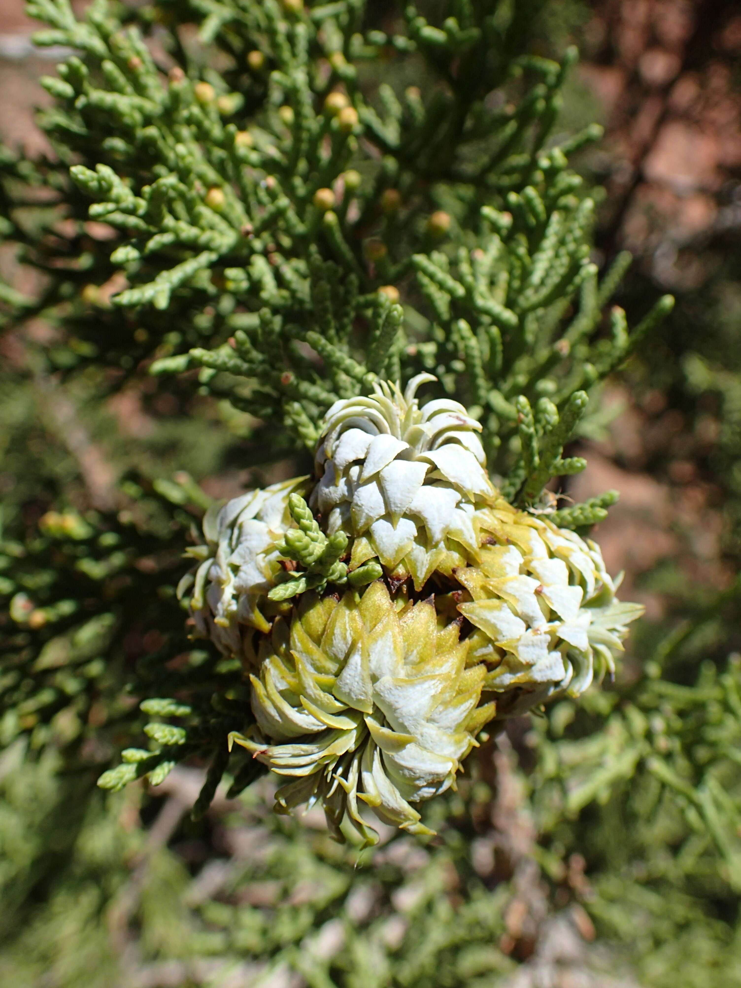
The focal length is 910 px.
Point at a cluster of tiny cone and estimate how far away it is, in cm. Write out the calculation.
Pixel: (407, 623)
Endpoints: (285, 809), (478, 426)
Apparent size = √((478 − 285)² + (809 − 426)²) = 429 px
Physical size ≈ 3.3 cm
Depth = focal length × physical size / apparent size = 910 × 3.3 / 429 = 7.0 cm
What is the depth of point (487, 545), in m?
0.07
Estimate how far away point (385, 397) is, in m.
0.07
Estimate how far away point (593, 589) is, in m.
0.07
